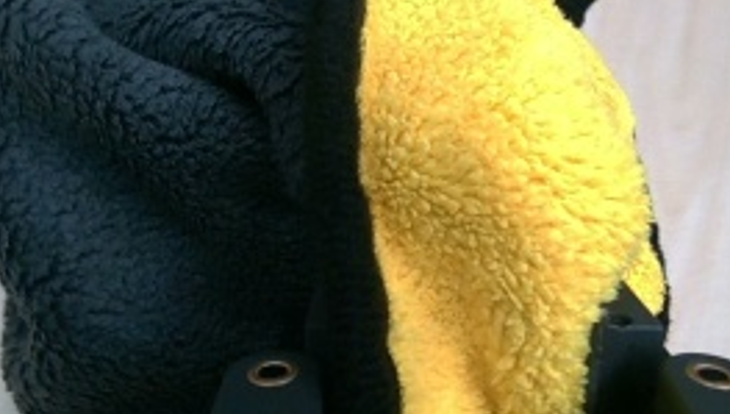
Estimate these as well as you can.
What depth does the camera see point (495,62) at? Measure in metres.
approximately 0.073 m
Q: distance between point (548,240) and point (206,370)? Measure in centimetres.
approximately 5.3 cm
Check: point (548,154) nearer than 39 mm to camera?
no
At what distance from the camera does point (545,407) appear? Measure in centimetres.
approximately 6.8 cm
